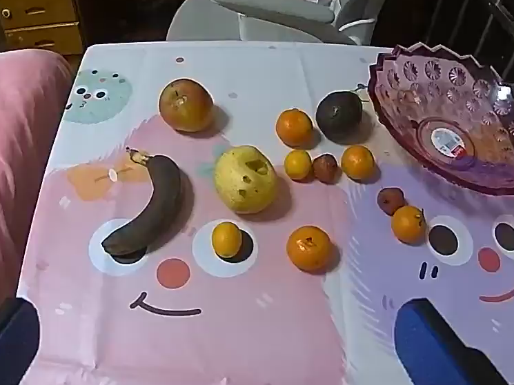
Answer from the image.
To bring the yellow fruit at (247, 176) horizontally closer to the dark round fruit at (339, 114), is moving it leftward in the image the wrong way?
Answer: yes
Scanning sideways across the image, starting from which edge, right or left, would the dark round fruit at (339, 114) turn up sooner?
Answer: right
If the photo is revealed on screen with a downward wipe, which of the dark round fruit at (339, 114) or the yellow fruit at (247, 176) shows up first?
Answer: the dark round fruit
